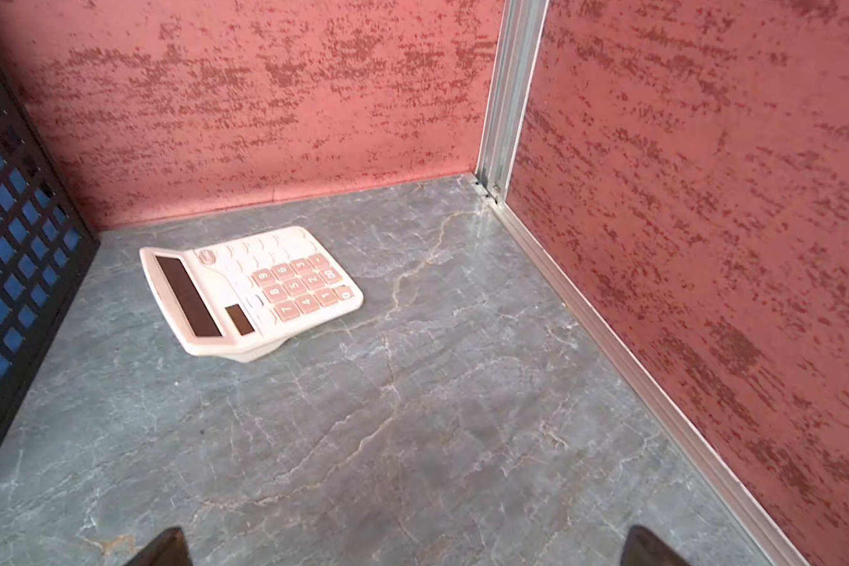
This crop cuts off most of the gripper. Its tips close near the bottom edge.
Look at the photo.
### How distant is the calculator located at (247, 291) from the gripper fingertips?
Distance is 28.5 cm.

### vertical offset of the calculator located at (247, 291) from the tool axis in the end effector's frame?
The gripper should go 4.6 cm down.

